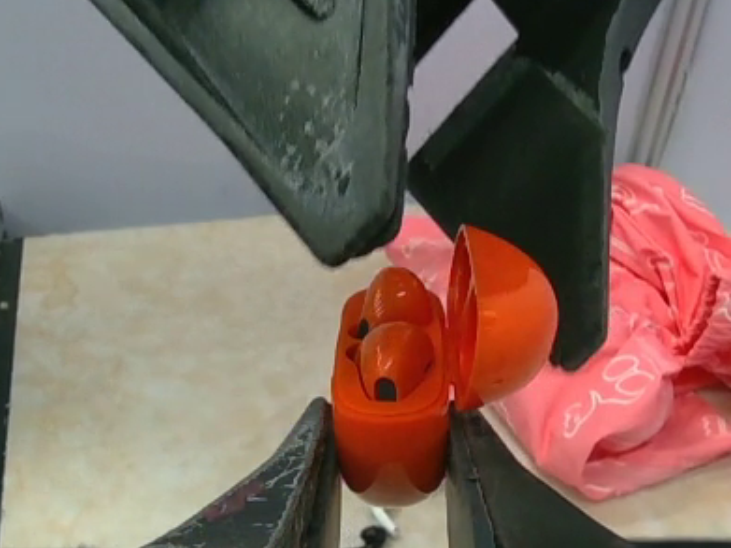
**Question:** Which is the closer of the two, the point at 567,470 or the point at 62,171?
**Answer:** the point at 567,470

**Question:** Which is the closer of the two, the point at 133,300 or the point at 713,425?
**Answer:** the point at 713,425

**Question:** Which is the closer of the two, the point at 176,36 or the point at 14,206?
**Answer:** the point at 176,36

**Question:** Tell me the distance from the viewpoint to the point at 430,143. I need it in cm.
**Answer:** approx. 20.0 cm

